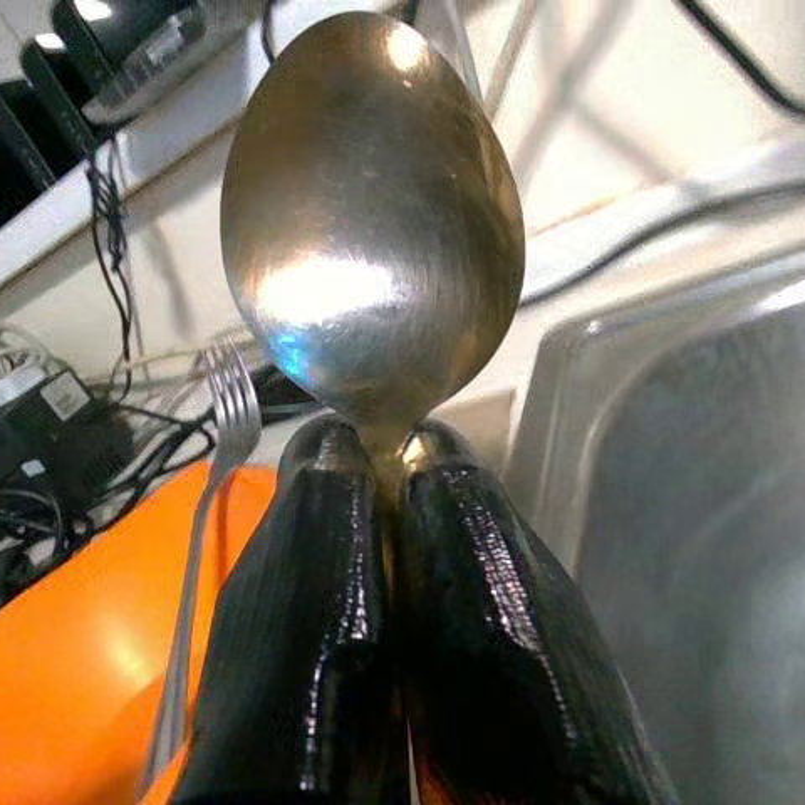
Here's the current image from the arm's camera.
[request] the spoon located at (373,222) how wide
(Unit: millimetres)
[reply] 53 mm
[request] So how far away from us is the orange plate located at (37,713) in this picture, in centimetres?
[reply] 27.2 cm
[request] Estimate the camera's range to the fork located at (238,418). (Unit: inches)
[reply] 11.5 in
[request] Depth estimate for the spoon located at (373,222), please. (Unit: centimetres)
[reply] 9.6 cm
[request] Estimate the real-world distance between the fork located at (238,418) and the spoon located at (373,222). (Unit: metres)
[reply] 0.205 m
